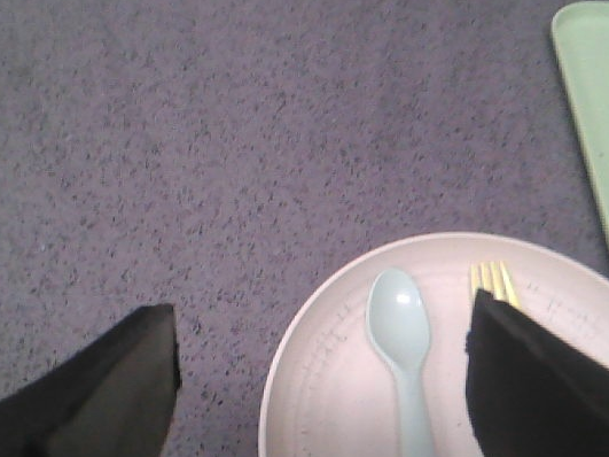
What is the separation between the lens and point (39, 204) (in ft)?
1.158

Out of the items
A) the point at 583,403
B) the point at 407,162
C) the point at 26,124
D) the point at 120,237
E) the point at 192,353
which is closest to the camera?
the point at 583,403

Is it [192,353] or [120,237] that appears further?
[120,237]

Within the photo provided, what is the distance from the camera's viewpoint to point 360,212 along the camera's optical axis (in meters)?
0.341

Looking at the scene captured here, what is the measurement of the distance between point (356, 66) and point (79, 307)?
248mm

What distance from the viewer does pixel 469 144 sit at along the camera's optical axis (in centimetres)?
36.6

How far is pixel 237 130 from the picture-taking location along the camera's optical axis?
1.248 feet

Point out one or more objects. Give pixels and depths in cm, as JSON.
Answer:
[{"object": "light blue spoon", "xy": [406, 348], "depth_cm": 28.7}, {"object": "plate", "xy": [343, 416], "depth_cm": 27.7}, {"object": "yellow fork", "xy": [496, 280], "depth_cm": 30.2}]

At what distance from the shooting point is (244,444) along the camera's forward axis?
27.4 cm

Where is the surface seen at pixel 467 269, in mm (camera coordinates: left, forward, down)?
(-89, 308, 22)

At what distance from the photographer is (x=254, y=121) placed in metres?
0.384

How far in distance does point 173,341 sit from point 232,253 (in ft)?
0.709

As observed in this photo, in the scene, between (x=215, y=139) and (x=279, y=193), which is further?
(x=215, y=139)

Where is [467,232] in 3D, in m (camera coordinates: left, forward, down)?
(-0.087, 0.300, 0.002)

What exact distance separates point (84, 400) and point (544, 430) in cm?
6.7

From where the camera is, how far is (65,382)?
0.272ft

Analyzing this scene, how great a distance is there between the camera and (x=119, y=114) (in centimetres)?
39.3
